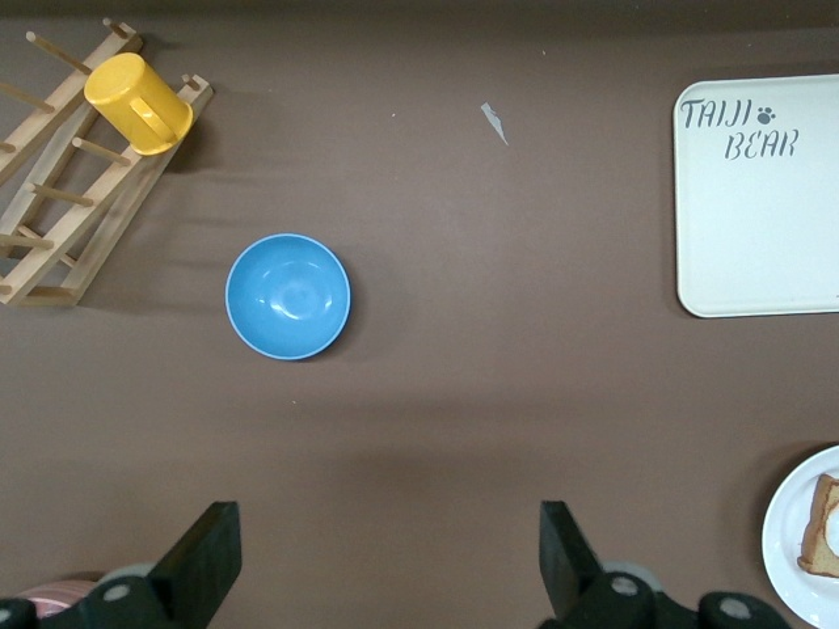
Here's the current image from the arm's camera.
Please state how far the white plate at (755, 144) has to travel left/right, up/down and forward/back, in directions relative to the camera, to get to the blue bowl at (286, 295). left by 20.8 inches / down by 6.6 inches / forward by 0.5 inches
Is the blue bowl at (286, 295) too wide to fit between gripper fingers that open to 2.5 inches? yes
